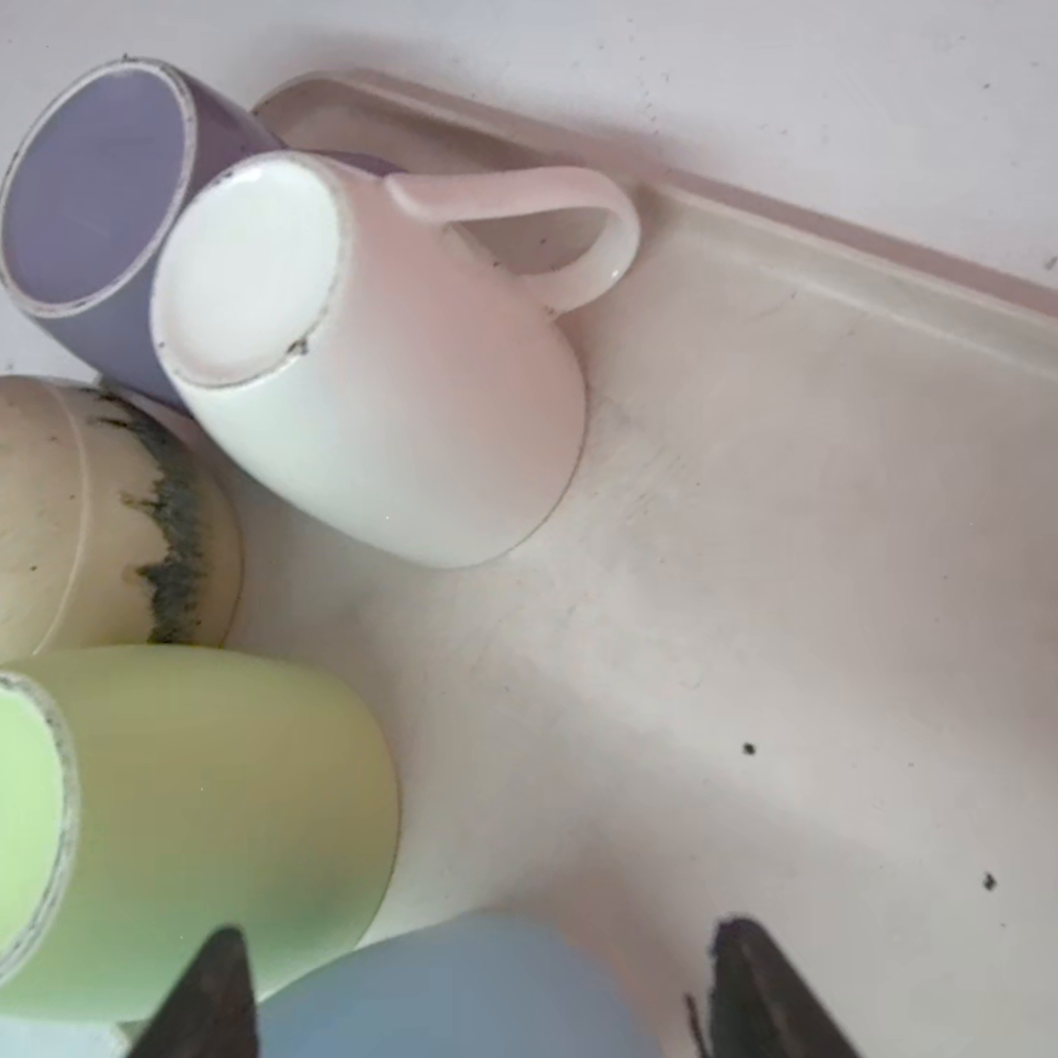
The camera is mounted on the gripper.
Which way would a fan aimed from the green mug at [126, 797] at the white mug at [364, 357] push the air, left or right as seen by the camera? right
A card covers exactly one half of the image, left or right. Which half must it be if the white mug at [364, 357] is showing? right
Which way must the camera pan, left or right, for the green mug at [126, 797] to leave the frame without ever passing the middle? right
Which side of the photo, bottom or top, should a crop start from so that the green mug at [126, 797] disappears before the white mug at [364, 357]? bottom
